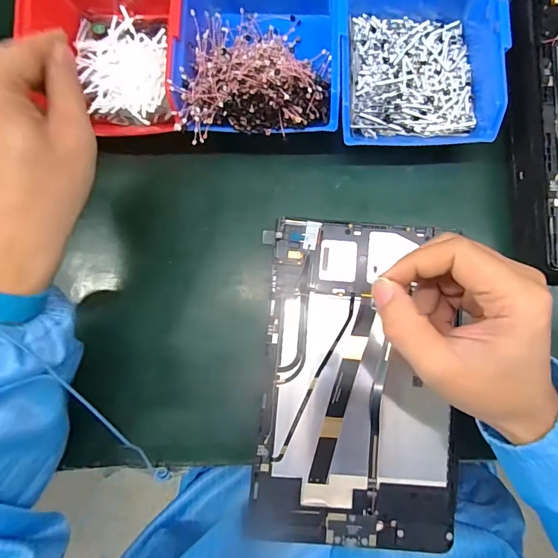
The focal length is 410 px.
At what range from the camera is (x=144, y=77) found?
0.362 m

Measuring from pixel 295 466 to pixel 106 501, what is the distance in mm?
961

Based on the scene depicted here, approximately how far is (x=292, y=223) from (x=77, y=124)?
153 millimetres

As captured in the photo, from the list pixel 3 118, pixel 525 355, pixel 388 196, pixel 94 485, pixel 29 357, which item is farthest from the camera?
pixel 94 485

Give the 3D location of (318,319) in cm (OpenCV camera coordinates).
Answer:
(3.4, 3.3, 31.9)

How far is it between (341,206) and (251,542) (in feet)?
0.915

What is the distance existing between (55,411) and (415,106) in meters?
0.361

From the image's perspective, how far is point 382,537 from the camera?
0.950ft

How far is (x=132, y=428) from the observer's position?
0.350 metres

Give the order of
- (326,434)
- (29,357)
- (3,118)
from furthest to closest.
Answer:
(326,434) > (29,357) > (3,118)

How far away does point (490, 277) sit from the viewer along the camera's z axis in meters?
0.190

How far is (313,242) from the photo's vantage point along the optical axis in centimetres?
32.6

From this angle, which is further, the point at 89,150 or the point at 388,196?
the point at 388,196

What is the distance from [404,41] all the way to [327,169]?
134 mm

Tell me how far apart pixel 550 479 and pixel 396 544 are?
126 millimetres

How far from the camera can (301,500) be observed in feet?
0.994

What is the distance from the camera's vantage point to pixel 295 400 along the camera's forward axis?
315 mm

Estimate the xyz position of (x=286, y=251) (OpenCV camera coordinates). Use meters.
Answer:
(0.009, -0.022, 0.328)

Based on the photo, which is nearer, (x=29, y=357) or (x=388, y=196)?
(x=29, y=357)

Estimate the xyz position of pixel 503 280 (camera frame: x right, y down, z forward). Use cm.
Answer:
(11.3, 0.1, 18.8)

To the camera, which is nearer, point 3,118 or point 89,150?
point 3,118

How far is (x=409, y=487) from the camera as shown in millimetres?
289

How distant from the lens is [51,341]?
284 mm
